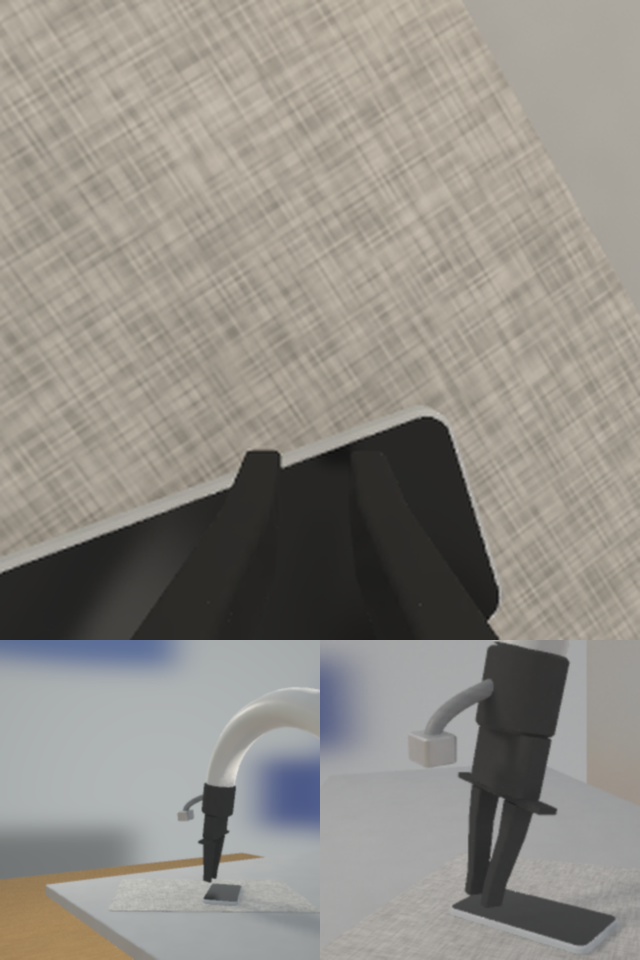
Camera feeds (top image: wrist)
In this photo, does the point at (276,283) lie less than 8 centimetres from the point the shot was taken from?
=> No.
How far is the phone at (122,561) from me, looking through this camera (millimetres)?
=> ~156 millimetres.
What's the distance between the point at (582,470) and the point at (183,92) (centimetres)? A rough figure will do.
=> ~18 centimetres.
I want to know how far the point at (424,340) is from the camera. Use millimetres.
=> ~173 millimetres.
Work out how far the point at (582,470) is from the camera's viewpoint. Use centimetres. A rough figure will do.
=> ~18 centimetres.
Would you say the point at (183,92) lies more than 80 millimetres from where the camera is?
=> Yes.
